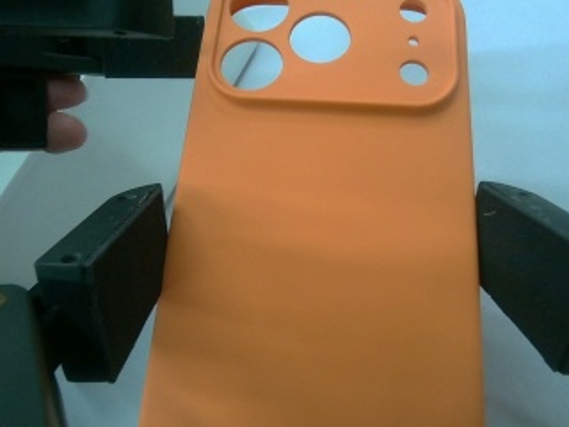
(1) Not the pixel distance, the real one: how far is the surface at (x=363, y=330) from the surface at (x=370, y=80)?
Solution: Somewhere around 5.7 centimetres.
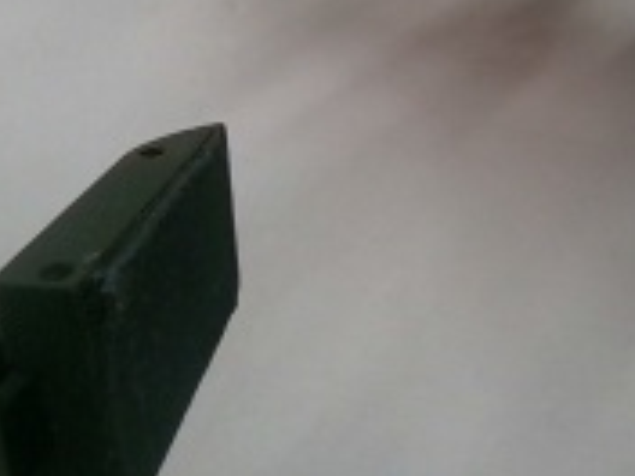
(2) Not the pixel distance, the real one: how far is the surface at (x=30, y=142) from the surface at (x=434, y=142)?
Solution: Somewhere around 11.6 centimetres.
